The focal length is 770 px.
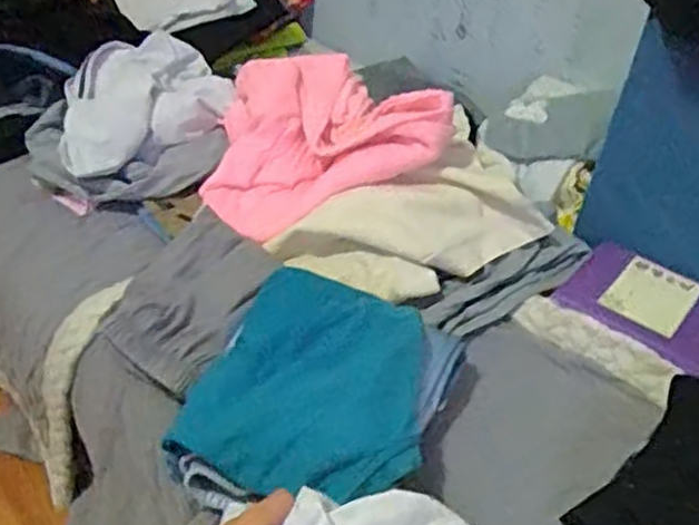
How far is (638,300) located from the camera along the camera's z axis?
788 millimetres

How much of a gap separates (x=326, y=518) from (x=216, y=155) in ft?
1.928

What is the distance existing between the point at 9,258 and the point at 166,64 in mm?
342

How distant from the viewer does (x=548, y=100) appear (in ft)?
3.257

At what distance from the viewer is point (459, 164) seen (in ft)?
2.871

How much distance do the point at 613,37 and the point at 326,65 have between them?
1.338 feet

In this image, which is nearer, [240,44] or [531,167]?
[531,167]

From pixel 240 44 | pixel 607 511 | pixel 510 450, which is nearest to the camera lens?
pixel 607 511

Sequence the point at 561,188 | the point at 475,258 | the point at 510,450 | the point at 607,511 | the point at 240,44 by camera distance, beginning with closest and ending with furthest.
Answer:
the point at 607,511, the point at 510,450, the point at 475,258, the point at 561,188, the point at 240,44

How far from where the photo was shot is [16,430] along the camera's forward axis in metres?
1.270

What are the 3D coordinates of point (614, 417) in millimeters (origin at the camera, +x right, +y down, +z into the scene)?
(243, 140, 715)

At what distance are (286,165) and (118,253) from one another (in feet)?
0.770

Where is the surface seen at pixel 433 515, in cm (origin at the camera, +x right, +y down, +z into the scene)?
(5.7, 17.0, 53.6)

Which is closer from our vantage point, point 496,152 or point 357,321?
point 357,321

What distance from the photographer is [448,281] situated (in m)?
0.820

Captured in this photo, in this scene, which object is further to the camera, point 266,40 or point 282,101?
point 266,40

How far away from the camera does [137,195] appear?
38.04 inches

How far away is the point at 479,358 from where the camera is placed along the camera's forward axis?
0.761 m

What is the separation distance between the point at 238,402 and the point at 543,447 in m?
0.273

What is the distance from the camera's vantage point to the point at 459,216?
857 millimetres

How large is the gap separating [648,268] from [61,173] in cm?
71.3

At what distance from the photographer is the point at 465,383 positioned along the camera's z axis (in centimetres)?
73.3

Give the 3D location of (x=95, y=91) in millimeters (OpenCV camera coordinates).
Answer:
(-337, -228, 1018)
